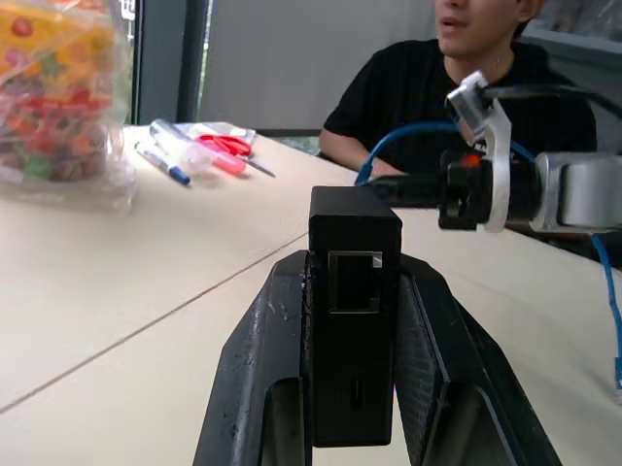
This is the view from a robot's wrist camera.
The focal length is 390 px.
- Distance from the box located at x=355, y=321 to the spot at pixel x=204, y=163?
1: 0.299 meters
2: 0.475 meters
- 2: 0.475 meters
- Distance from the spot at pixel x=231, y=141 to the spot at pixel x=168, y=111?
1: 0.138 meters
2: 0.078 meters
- 1: 0.138 meters
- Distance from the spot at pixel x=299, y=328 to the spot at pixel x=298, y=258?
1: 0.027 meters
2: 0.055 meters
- 1: 0.027 meters
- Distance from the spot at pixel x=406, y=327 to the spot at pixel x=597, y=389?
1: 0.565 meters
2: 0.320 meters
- 2: 0.320 meters
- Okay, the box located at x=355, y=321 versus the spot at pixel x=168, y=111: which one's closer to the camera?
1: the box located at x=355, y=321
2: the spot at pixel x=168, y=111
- 1: the box located at x=355, y=321
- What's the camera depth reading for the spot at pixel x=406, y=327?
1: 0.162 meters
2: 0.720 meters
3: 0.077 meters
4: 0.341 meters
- 3: 0.077 meters
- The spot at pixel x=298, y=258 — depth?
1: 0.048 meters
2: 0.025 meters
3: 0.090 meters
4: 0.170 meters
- 3: 0.090 meters
